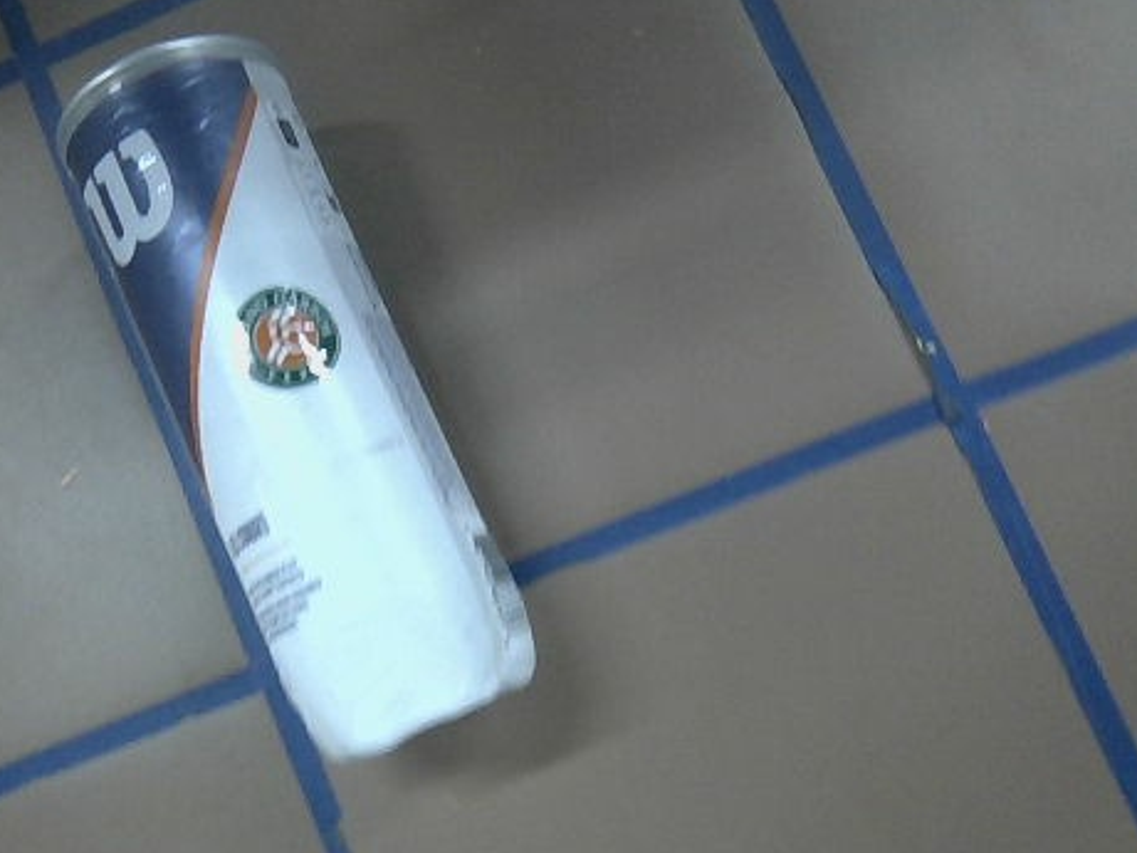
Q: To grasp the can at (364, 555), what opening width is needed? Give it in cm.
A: Roughly 6.6 centimeters
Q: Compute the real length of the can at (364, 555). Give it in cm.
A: Roughly 20.7 centimeters
